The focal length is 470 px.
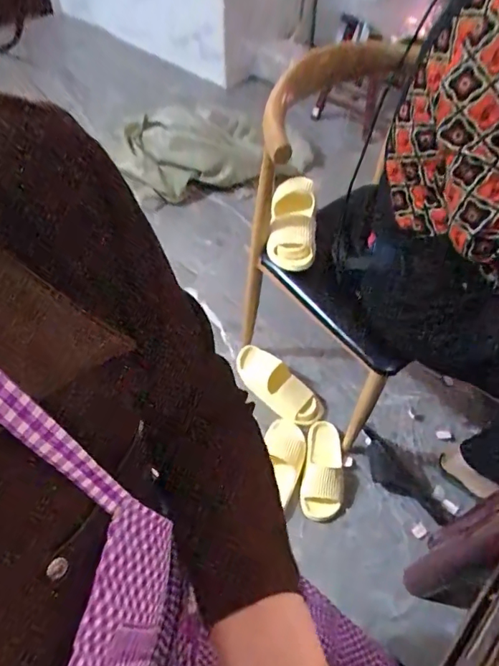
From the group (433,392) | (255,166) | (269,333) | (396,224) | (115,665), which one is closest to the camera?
(115,665)

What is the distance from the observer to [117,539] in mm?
220

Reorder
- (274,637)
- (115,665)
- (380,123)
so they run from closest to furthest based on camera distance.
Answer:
(115,665)
(274,637)
(380,123)

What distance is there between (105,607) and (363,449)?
3.483 ft

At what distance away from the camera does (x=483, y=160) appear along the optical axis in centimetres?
62.4

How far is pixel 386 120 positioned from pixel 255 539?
1963mm

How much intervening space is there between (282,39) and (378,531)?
2124 mm

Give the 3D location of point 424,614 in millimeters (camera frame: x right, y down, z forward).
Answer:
(382, 612, 1029)

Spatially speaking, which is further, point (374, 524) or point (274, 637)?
point (374, 524)

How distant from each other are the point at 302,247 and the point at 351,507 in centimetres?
64.6

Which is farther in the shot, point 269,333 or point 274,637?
point 269,333

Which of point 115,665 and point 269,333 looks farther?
point 269,333

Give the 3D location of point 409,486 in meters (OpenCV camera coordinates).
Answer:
(0.391, 0.377, 1.158)

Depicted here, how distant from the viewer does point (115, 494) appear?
21.2 centimetres

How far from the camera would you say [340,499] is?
3.705 ft

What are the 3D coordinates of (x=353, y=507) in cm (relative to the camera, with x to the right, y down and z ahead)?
(25.6, 42.8, 115.8)

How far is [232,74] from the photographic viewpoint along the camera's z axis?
2.512 m

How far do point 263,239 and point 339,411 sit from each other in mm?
525

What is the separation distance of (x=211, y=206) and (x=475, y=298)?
1136mm

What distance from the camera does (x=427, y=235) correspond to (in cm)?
77.8

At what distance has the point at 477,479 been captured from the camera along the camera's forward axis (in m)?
1.150

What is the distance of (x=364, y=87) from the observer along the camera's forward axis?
1791 mm

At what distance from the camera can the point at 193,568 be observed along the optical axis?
320mm
